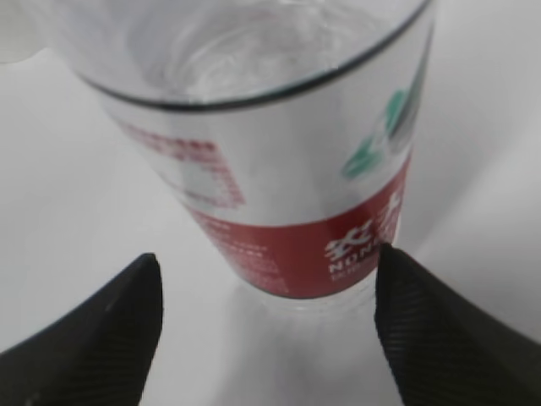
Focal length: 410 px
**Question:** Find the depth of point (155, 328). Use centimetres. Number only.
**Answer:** 11.1

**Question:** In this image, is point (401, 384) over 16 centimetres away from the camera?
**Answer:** No

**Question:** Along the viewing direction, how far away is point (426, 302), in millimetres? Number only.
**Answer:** 88

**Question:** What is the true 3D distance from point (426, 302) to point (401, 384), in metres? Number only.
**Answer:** 0.028

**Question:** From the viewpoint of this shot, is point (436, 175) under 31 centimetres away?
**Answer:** Yes

